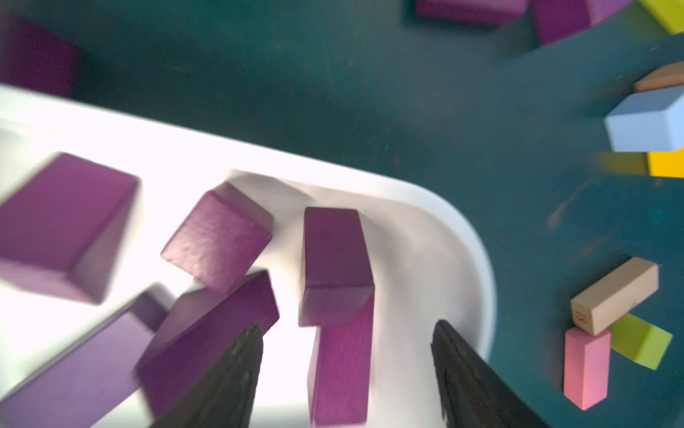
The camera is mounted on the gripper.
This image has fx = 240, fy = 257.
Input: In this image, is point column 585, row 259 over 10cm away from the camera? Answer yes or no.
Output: yes
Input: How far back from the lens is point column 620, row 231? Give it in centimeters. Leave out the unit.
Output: 20.5
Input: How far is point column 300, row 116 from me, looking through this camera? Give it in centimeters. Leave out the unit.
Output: 12.3
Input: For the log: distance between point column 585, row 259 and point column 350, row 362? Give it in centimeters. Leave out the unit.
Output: 21.3
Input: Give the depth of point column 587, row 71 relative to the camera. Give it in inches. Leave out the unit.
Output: 6.7
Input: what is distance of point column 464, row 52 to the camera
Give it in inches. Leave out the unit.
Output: 5.6
